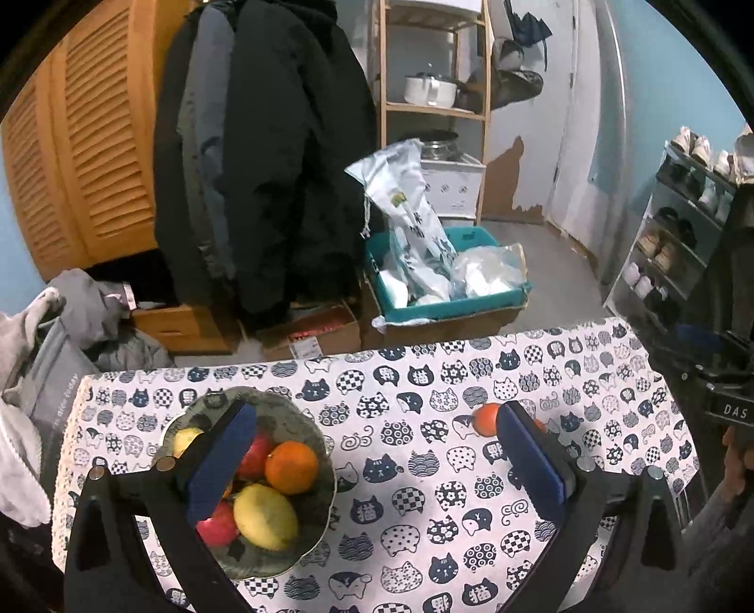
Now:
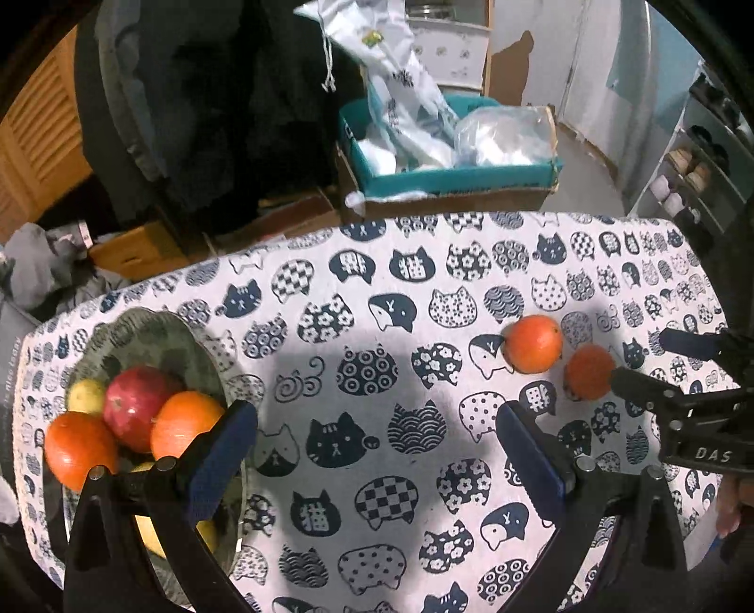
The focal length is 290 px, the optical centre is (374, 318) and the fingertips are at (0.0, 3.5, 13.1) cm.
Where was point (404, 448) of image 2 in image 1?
[416, 473]
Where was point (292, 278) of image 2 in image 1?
[350, 380]
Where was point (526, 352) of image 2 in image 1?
[487, 424]
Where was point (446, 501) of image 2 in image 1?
[441, 504]
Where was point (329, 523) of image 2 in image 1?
[376, 514]
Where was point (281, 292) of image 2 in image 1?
[343, 388]
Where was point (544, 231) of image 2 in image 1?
[504, 348]
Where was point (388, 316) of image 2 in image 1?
[407, 405]
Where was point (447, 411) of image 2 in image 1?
[440, 455]
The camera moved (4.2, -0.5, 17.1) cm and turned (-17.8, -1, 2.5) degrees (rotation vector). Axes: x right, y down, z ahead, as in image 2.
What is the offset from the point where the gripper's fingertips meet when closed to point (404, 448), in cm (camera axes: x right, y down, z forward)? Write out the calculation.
Match in image 1: (416, 473)
Lens distortion: too large to triangulate
Depth by eye ≈ 17.2 cm
Right of the camera ≈ 1.9 cm
Down from the camera ≈ 8.4 cm
From the fingertips = (right, down, depth) − fingertips = (1.9, 8.4, 17.2) − (0.0, 3.5, 13.1) = (1.9, 4.9, 4.1) cm
Would closing now pinch that exact spot? no
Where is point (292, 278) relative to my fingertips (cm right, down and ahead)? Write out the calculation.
Match in image 1: (350, 380)
Lens distortion: small
Without the rotation = (350, 380) rotated by (17.8, 1, -2.5) degrees = (356, 290)
Shift in x = 356 − 292 = 64 px
Pixels from centre = 356 − 374 = -18 px
Depth = (focal length × move right − pixels from centre × move ahead) / shift = (290 × 4.2 − (-18) × 17.1) / 64 = (1218 − (-307.8)) / 64 = 1525.8 / 64 = 23.8 cm
Right of the camera ≈ -7.0 cm
Down from the camera ≈ -3.4 cm
From the fingertips = (right, down, depth) − fingertips = (-7.0, -3.4, 23.8) − (0.0, 3.5, 13.1) = (-7.0, -6.9, 10.7) cm
Would closing now pinch that exact spot? no
